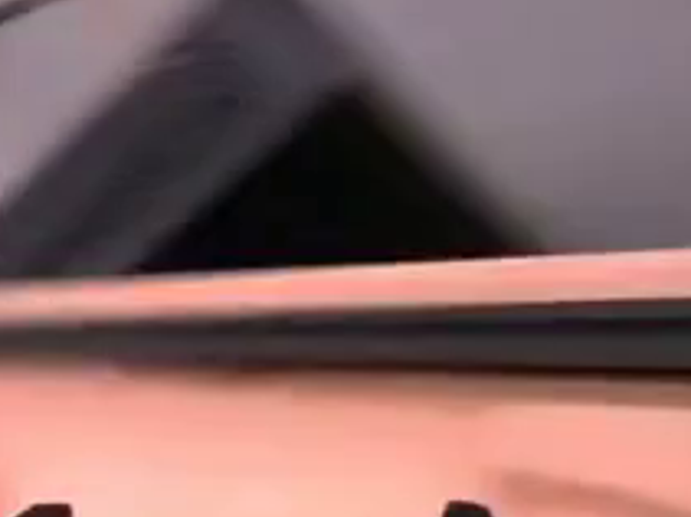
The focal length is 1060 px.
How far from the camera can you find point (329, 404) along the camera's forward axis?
1.320 feet

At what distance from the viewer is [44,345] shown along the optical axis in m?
0.506

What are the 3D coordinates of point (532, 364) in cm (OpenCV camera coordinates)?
(5.9, 3.5, 35.9)

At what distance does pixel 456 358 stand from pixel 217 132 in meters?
0.637

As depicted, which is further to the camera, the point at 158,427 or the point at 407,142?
the point at 407,142

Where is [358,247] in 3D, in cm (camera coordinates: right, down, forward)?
(0.9, -1.0, 106.4)

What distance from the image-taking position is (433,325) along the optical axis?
0.379 m

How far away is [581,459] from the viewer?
1.110 feet

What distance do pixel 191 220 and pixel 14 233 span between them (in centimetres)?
24.8

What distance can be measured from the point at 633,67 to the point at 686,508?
1247 millimetres

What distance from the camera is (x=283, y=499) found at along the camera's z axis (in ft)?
1.294

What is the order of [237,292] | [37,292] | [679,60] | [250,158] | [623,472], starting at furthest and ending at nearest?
[679,60] → [250,158] → [37,292] → [237,292] → [623,472]

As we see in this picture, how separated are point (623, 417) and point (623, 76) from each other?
122.2 cm

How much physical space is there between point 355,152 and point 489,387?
62.5 cm

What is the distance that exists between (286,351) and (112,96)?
74.0 centimetres

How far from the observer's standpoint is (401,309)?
0.387 meters

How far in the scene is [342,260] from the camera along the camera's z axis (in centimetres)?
106.3

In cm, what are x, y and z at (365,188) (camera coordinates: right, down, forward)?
(1.4, -6.3, 101.0)

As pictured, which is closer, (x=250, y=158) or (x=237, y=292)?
(x=237, y=292)

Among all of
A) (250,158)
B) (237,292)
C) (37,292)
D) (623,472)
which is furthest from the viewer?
(250,158)

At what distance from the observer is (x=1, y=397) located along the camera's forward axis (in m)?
0.523

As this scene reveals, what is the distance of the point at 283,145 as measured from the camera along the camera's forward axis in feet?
3.083

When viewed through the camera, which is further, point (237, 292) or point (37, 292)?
point (37, 292)
